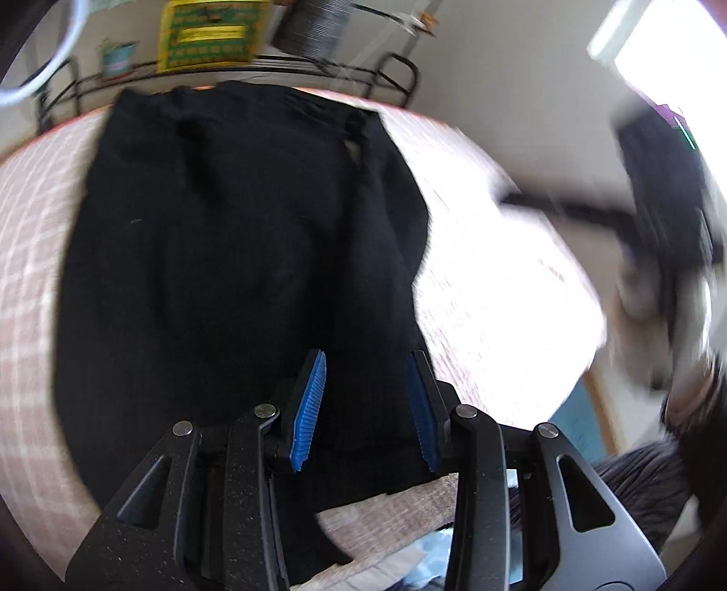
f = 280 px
Report the depth value at the black garment at <236, 255>. About 0.191 m from the camera.
Report the depth value at pixel <187, 323>. About 0.153 m from the camera.
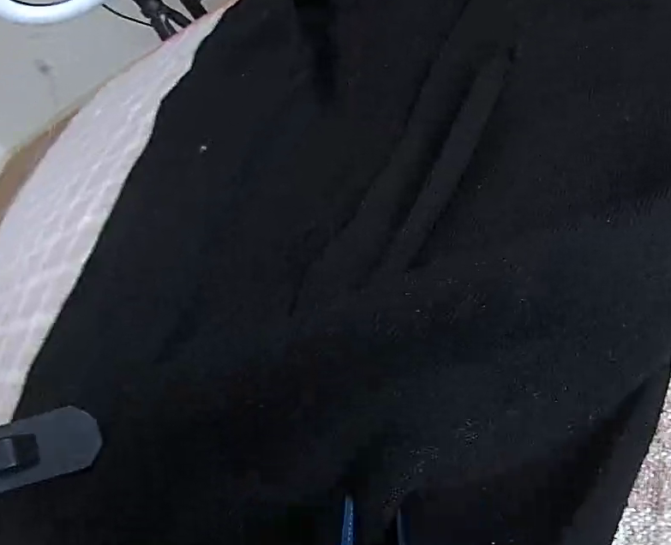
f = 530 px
Report the depth value at pixel <589, 384>. About 0.106 m from the camera.
Report the depth value at pixel <204, 28>. About 0.516 m from the camera.
